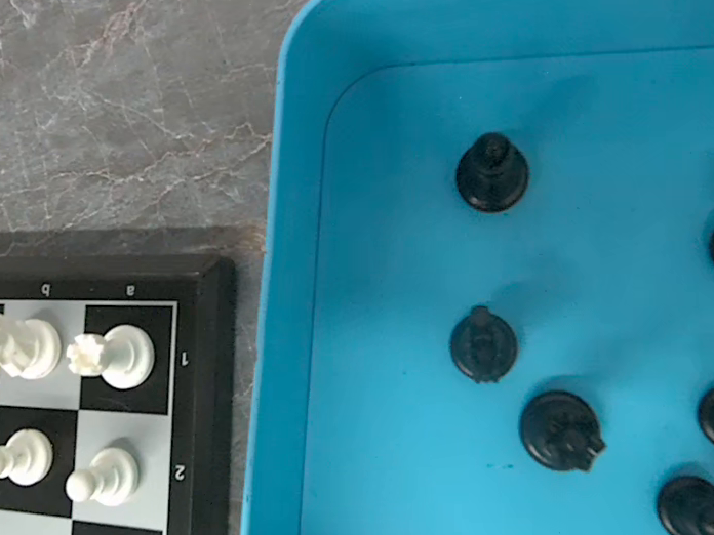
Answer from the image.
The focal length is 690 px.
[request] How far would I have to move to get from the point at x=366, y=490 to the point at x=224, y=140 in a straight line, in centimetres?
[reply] Looks like 11.4 centimetres.
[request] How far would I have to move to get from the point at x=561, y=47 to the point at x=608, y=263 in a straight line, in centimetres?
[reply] Looks like 5.8 centimetres.
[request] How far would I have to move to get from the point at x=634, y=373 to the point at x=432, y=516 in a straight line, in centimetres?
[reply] Looks like 6.5 centimetres.
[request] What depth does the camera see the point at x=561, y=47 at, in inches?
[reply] I'd estimate 8.1 inches.
